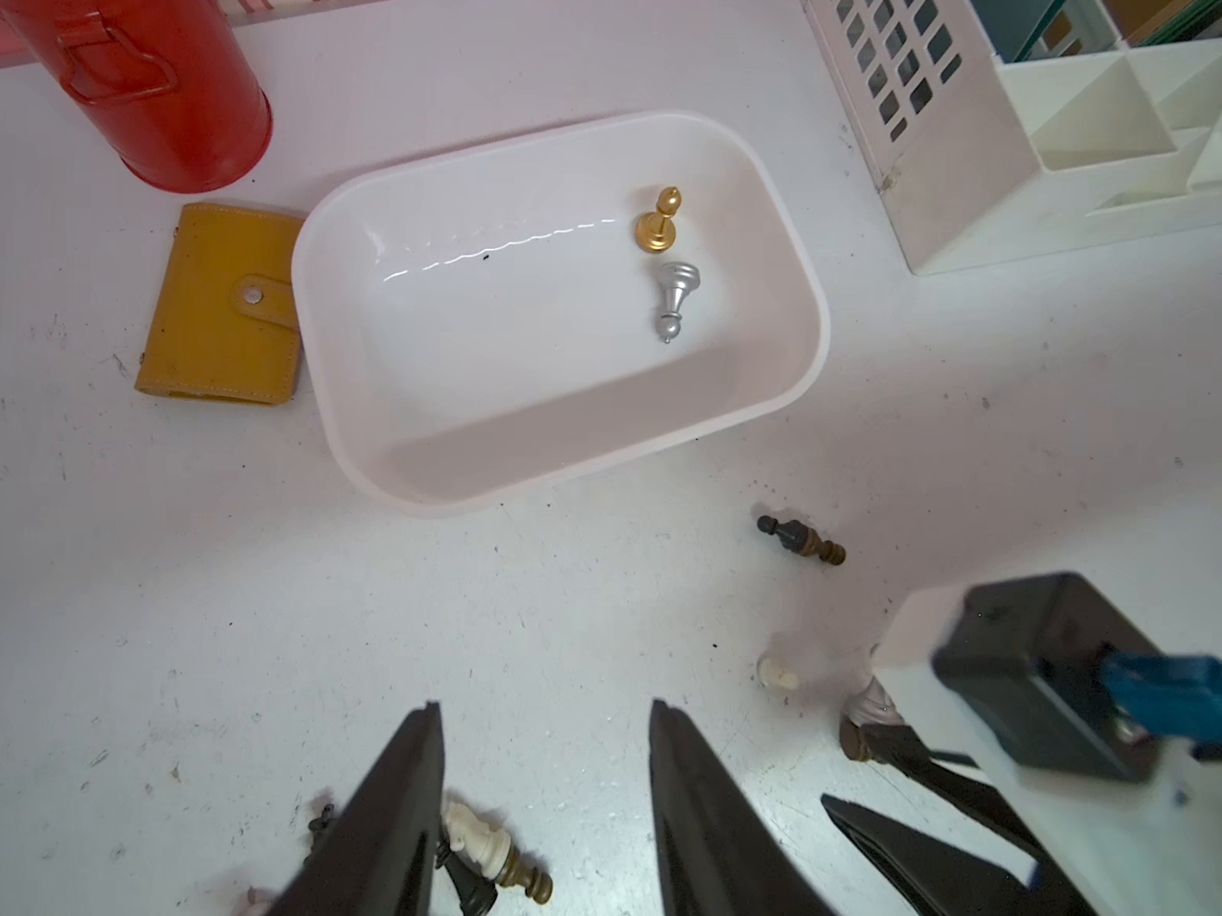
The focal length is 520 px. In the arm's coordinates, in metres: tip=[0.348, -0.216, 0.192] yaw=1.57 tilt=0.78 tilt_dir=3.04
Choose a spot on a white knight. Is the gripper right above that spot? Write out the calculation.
White knight: at (480, 840)
Where the gripper would land: (509, 660)
Error right in the image: about -0.013 m
Error up in the image: about -0.070 m
Image right, in the arm's axes = (cos(yaw), sin(yaw)) = (cos(1.57), sin(1.57)) = (0.001, 1.000)
Image up, in the arm's axes = (-sin(yaw), cos(yaw)) = (-1.000, 0.001)
Move = error right * image right + error up * image up = -0.013 * (0.001, 1.000) + (-0.070) * (-1.000, 0.001) = (0.070, -0.013) m
Target = tip + move = (0.348, -0.216) + (0.070, -0.013) = (0.418, -0.229) m
Distance to move = sqrt(0.070^2 + (-0.013)^2) = 0.071 m
Lined up (within 0.02 m)? 0.071 >= 0.02, so no
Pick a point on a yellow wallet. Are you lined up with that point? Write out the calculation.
Yellow wallet: at (222, 307)
Where the gripper would land: (509, 660)
Error right in the image: about -0.158 m
Error up in the image: about 0.171 m
Image right, in the arm's axes = (cos(yaw), sin(yaw)) = (cos(1.57), sin(1.57)) = (0.001, 1.000)
Image up, in the arm's axes = (-sin(yaw), cos(yaw)) = (-1.000, 0.001)
Move = error right * image right + error up * image up = -0.158 * (0.001, 1.000) + 0.171 * (-1.000, 0.001) = (-0.171, -0.158) m
Target = tip + move = (0.348, -0.216) + (-0.171, -0.158) = (0.177, -0.374) m
Distance to move = sqrt((-0.171)^2 + (-0.158)^2) = 0.233 m
Lined up (within 0.02 m)? 0.233 >= 0.02, so no
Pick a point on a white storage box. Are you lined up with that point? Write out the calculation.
White storage box: at (794, 290)
Where the gripper would land: (509, 660)
Error right in the image: about 0.148 m
Error up in the image: about 0.174 m
Image right, in the arm's axes = (cos(yaw), sin(yaw)) = (cos(1.57), sin(1.57)) = (0.001, 1.000)
Image up, in the arm's axes = (-sin(yaw), cos(yaw)) = (-1.000, 0.001)
Move = error right * image right + error up * image up = 0.148 * (0.001, 1.000) + 0.174 * (-1.000, 0.001) = (-0.174, 0.148) m
Target = tip + move = (0.348, -0.216) + (-0.174, 0.148) = (0.174, -0.068) m
Distance to move = sqrt((-0.174)^2 + 0.148^2) = 0.228 m
Lined up (within 0.02 m)? 0.228 >= 0.02, so no
